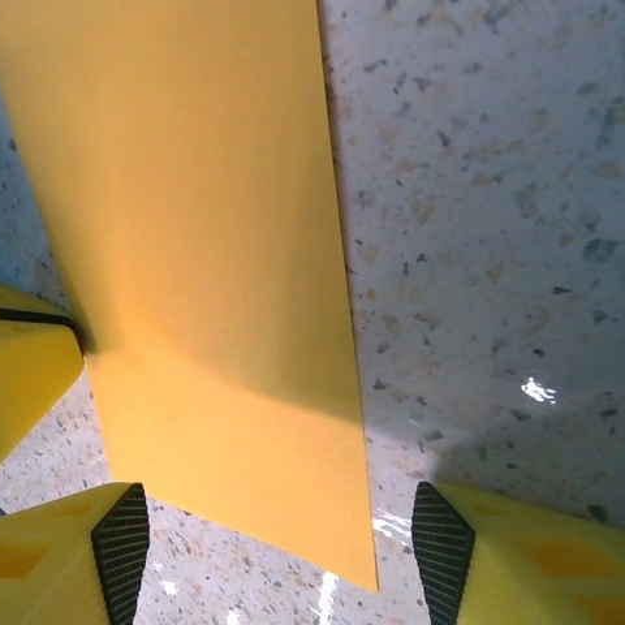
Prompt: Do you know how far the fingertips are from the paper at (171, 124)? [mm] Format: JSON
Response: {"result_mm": 78}

